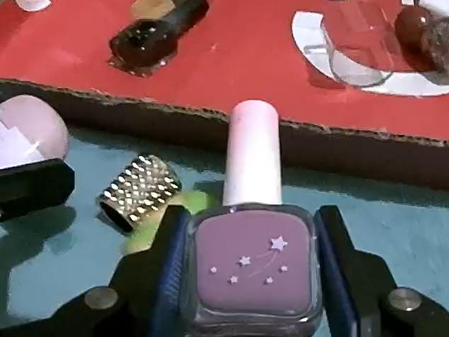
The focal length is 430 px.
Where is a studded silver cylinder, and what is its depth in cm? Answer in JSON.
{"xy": [140, 192], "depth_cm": 17.6}
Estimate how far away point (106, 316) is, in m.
0.071
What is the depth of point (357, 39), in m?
0.267
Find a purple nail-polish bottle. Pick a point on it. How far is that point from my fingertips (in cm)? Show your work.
Where the fingertips would meet: at (254, 227), depth ≈ 12.9 cm
Purple nail-polish bottle: at (253, 268), depth ≈ 10.0 cm
Ahead = object depth - fingertip depth = 10.0 - 12.9 = -2.9 cm
Right of the fingertips ≈ 0.0 cm
Down from the fingertips ≈ 0.2 cm
Distance = √(ahead² + right² + down²) = √((-2.9)² + 0.0² + 0.2²) = 2.9 cm
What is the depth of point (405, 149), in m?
0.152
